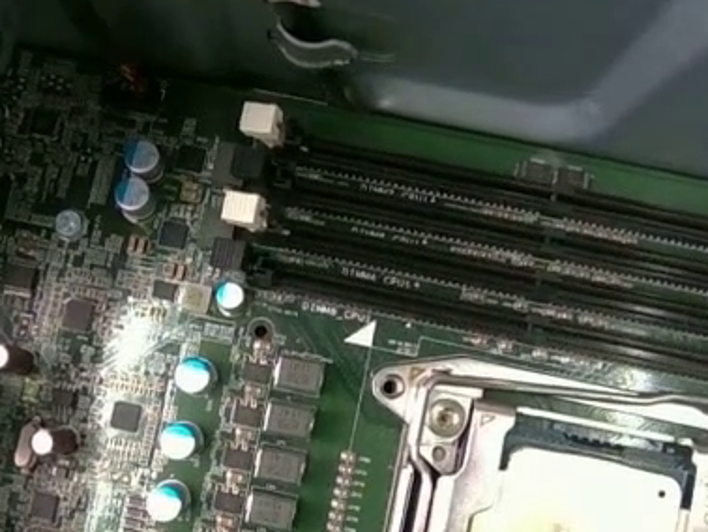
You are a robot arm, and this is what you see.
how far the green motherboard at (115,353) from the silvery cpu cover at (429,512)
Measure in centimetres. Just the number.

8.0

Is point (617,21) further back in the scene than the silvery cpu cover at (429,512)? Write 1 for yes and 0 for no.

0

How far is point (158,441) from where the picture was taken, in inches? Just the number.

6.5

